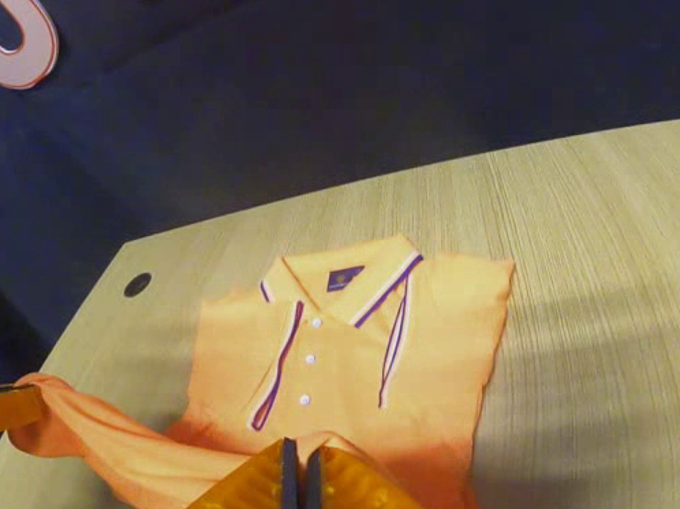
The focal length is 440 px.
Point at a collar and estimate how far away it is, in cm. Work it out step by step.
Location: (389, 255)
Endpoints: (270, 301), (406, 275)
Apparent span = √((406 − 270)² + (301 − 275)²) = 138 px
Real span ≈ 13.8 cm
Distance from the camera = focal length × real span / apparent span = 440 × 13.8 / 138 = 44.0 cm
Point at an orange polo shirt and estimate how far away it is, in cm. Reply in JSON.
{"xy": [340, 351], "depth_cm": 35.7}
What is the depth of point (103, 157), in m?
0.636
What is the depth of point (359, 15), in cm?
38.3
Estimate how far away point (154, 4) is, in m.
0.401
